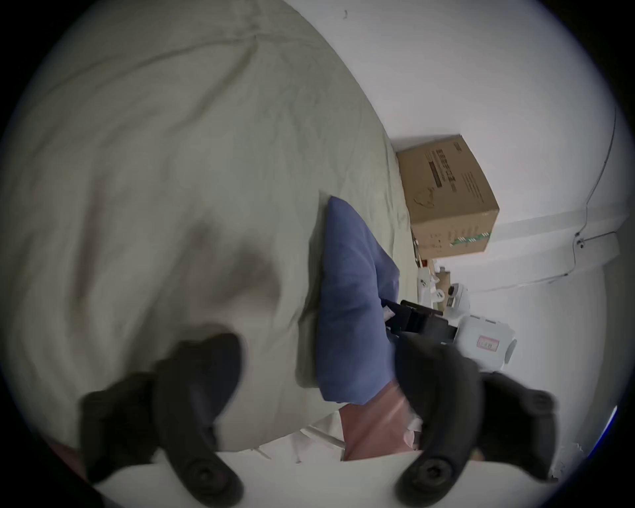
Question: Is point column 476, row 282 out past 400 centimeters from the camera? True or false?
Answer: False.

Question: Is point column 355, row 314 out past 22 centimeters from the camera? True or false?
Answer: False.

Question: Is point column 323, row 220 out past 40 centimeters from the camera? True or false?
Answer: False.

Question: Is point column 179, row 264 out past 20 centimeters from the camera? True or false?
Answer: False.

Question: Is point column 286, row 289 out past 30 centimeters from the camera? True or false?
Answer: False.

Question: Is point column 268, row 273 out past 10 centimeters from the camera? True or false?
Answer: True.

